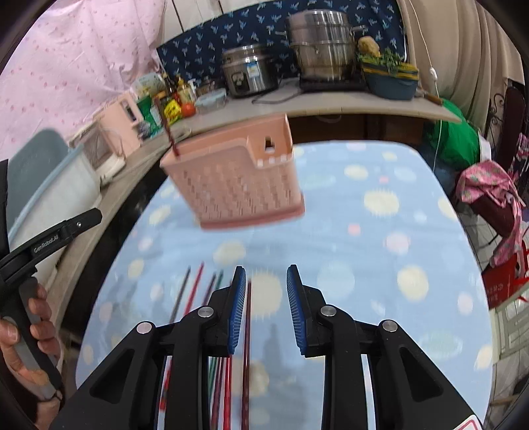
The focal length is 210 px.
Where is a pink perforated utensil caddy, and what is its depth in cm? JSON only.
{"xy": [235, 176], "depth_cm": 26.6}
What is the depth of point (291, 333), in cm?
20.8
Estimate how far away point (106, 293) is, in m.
0.310
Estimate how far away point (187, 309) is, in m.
0.259
